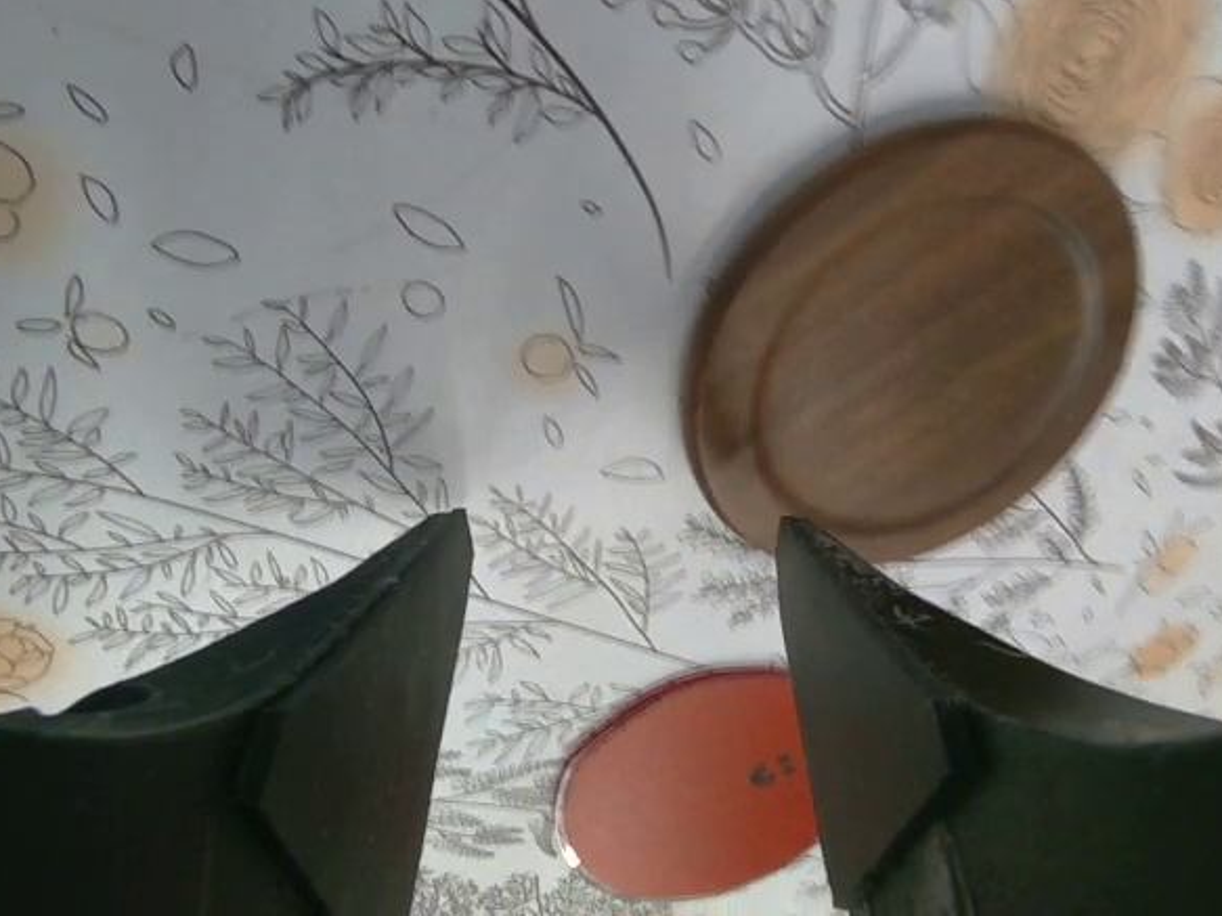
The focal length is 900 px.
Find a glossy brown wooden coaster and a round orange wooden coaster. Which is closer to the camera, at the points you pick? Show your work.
Glossy brown wooden coaster: pixel (908, 344), depth ≈ 16.0 cm
Round orange wooden coaster: pixel (686, 801), depth ≈ 21.8 cm
Comparison: 16.0 < 21.8
Closer: glossy brown wooden coaster
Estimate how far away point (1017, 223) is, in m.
0.150
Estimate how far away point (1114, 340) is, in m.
0.170
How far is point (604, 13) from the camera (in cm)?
12.2
